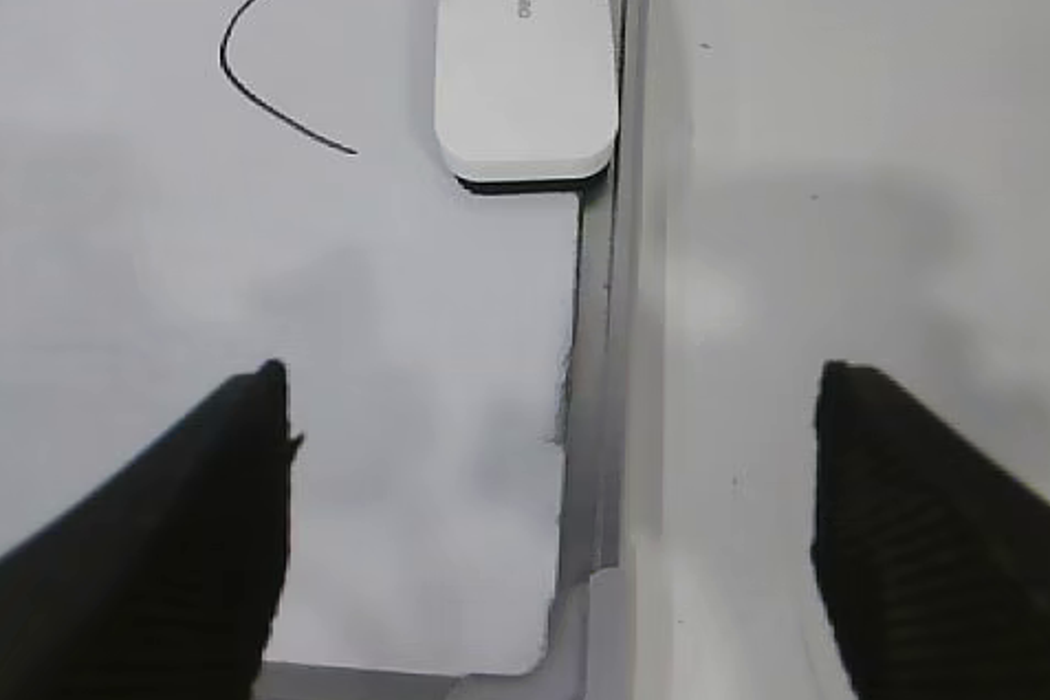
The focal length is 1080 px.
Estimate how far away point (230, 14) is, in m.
0.419
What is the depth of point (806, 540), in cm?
30.8
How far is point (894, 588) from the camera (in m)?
0.097
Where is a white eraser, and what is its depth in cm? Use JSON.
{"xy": [527, 75], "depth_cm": 36.6}
